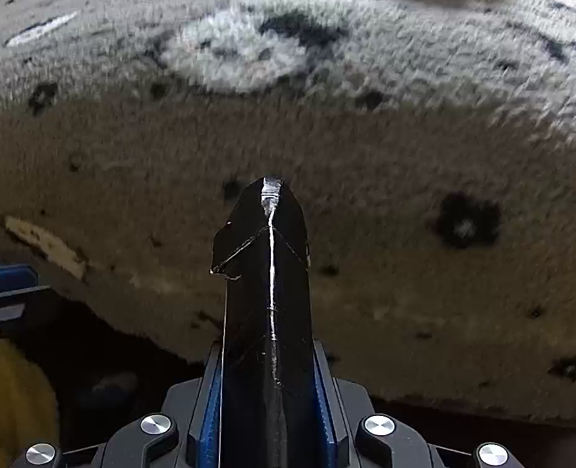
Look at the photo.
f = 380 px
Guess how far point x=286, y=140 is from the lens.

~6.0 inches

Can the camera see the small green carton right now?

No

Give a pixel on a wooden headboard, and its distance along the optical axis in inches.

Not in view

Find the flattened black carton. Give the pixel, then the depth in inches.

x=267, y=300, 3.8 inches

